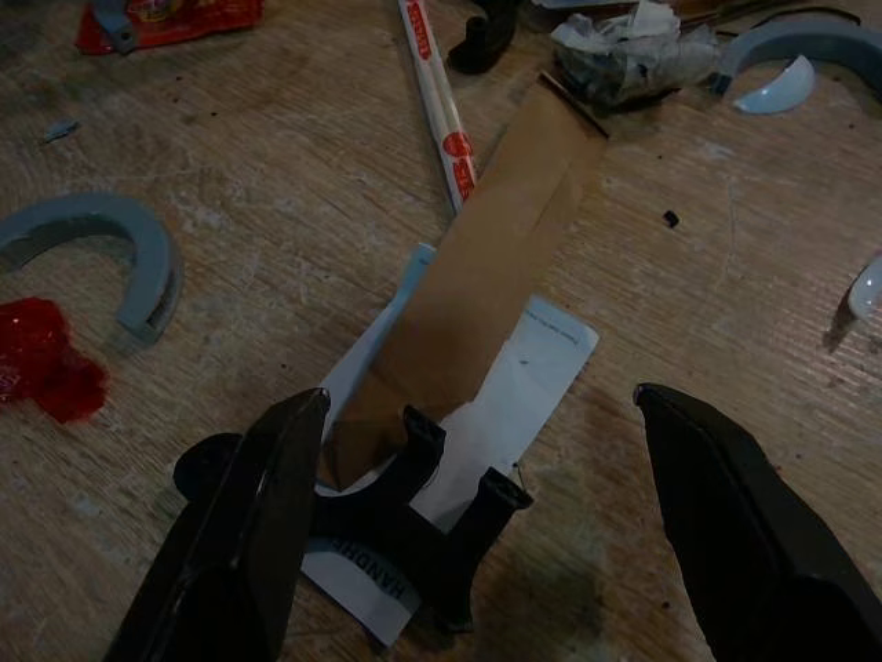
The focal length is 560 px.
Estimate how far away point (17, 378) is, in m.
0.14
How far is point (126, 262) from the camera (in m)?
0.16
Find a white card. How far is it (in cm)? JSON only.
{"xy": [531, 366], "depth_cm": 13.4}
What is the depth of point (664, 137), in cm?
17.4
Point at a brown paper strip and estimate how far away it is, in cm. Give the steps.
Position in the image: (469, 290)
Edge pixels: (422, 276), (511, 329)
Span in the image = √((511 - 422)² + (329 - 276)²) = 104 px
True span ≈ 2.6 cm
Distance from the camera = focal length · true span / span in the image = 560 · 2.6 / 104 = 14.0 cm
